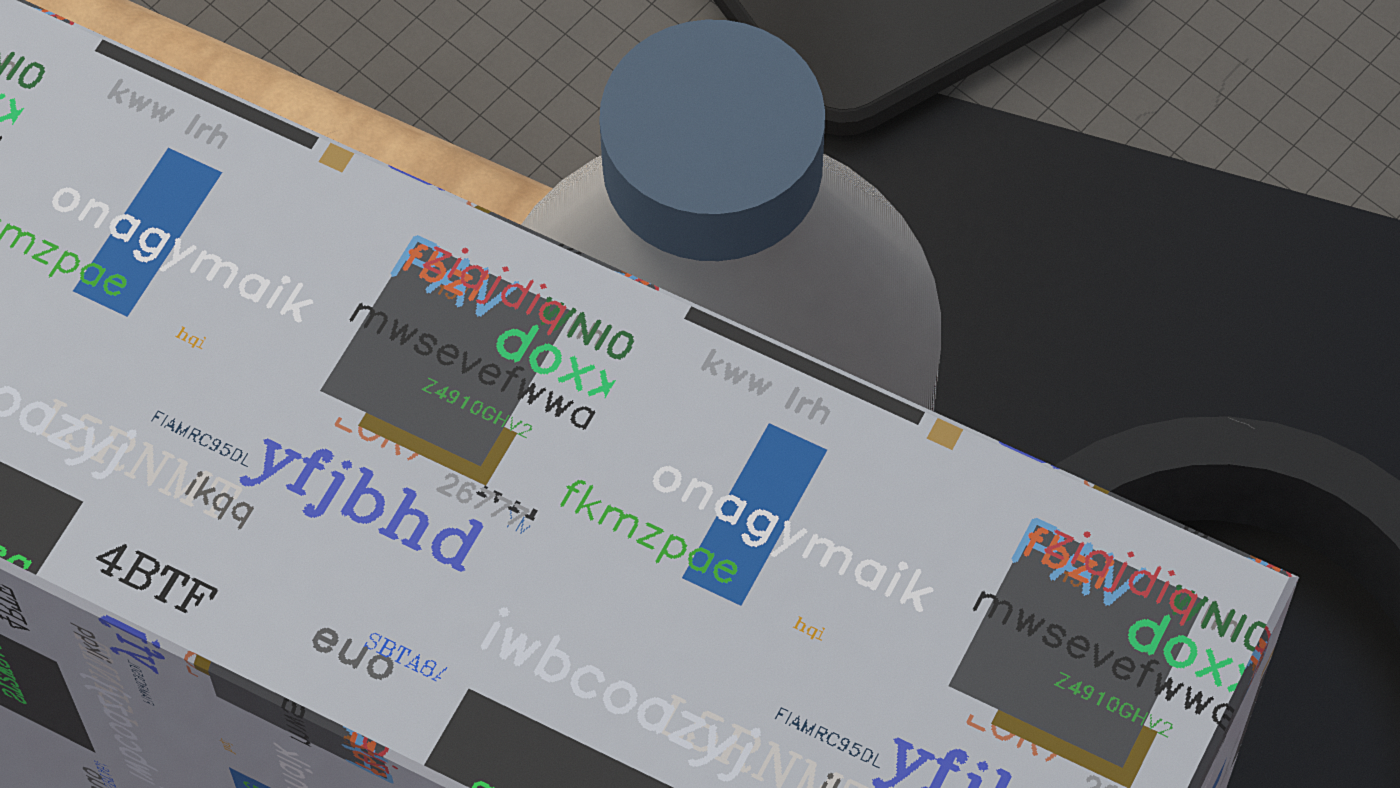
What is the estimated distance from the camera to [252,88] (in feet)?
2.284

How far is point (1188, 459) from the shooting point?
26.06 inches

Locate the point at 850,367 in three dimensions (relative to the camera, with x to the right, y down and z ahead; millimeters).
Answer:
(21, -4, 524)

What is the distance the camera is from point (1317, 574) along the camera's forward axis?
0.678 meters

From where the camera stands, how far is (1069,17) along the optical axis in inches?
28.68

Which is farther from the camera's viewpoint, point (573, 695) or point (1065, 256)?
point (1065, 256)

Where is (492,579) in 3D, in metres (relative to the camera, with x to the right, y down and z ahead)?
(-0.021, 0.018, 0.366)

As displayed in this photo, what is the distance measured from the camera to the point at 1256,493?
0.670 m

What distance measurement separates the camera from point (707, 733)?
359 mm

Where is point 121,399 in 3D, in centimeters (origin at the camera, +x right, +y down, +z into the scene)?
(-5.9, 0.1, 37.5)

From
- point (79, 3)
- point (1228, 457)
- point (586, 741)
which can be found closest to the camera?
point (586, 741)

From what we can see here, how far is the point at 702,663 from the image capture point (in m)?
0.362

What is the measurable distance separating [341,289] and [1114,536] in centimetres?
8.3

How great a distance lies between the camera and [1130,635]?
0.363 metres

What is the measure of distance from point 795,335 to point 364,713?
6.54 inches

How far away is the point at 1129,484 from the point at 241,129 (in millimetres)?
303

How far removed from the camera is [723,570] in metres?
0.366

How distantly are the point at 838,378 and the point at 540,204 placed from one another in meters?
0.181

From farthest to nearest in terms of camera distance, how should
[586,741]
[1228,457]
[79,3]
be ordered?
[79,3] > [1228,457] > [586,741]

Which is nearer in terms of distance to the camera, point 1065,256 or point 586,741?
point 586,741

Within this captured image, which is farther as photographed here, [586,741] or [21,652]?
[21,652]

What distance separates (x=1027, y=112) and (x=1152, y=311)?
50 millimetres

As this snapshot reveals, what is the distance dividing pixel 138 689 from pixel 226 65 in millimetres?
333
